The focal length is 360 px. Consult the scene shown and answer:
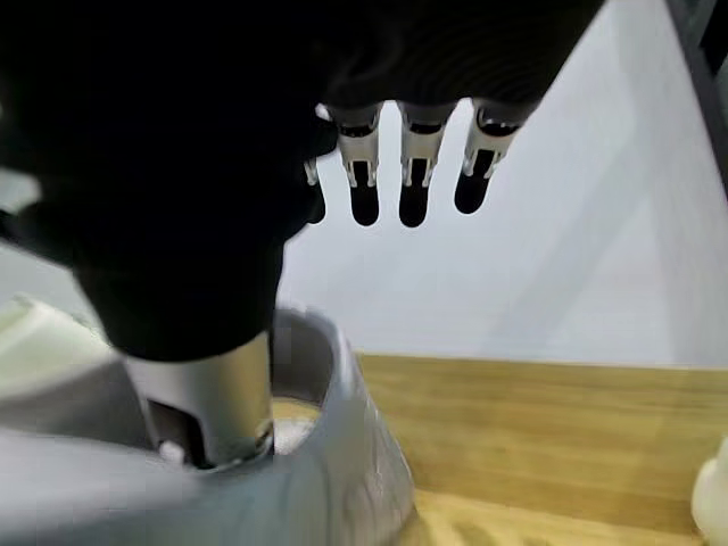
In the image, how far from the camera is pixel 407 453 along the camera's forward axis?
0.723 ft

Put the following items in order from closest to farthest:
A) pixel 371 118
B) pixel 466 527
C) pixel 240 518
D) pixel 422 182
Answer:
pixel 240 518
pixel 371 118
pixel 422 182
pixel 466 527

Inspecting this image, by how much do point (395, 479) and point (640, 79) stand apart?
0.424 m

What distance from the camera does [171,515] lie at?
0.072 m

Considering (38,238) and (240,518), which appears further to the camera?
(240,518)

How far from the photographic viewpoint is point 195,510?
0.236 feet

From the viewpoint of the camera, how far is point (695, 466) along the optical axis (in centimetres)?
17.2

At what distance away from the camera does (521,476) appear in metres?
0.195

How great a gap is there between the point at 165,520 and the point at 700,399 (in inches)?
9.60

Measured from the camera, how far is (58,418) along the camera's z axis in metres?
0.191

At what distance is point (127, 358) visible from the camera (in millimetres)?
66

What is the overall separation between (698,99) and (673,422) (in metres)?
0.301

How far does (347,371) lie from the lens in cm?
13.1

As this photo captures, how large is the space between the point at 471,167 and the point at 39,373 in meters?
0.265

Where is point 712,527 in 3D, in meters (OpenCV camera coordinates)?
(0.155, 0.100, 0.148)

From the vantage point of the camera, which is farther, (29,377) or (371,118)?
(29,377)

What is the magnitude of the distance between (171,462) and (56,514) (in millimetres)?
30

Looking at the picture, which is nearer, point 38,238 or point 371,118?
point 38,238

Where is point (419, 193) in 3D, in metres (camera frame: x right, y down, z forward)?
(0.028, -0.039, 0.143)

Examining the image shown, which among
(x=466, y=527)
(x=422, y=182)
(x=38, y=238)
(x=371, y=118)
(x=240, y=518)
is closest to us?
(x=38, y=238)

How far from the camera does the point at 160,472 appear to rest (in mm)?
78

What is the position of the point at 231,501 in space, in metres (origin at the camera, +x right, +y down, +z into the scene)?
(-0.025, 0.044, 0.076)
